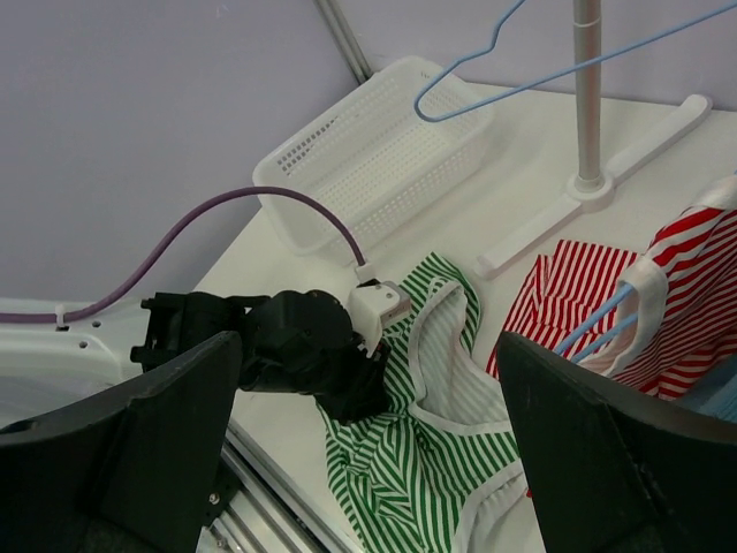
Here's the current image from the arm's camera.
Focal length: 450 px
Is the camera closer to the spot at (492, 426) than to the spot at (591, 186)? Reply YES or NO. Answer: YES
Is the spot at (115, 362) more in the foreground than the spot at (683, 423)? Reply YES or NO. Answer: NO
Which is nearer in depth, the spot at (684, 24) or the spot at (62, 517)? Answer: the spot at (62, 517)
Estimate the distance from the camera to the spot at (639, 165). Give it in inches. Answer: around 22.9 inches
